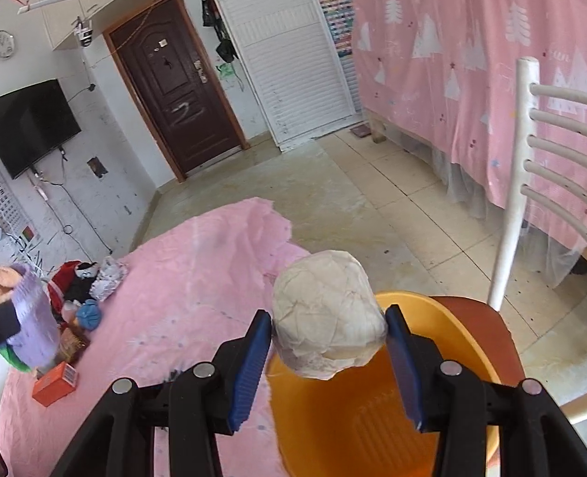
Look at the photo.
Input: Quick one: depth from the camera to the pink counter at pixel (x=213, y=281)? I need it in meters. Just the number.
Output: 0.25
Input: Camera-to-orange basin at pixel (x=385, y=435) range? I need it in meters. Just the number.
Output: 0.33
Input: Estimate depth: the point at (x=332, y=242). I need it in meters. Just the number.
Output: 1.39
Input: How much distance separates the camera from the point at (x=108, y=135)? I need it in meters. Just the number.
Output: 2.24
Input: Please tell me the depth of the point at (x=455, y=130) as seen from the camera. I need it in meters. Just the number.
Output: 1.03
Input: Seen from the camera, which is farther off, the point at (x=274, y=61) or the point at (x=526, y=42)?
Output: point at (x=274, y=61)
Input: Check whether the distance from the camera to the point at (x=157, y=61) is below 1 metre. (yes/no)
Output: no
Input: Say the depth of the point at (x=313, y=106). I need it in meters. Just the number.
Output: 2.33
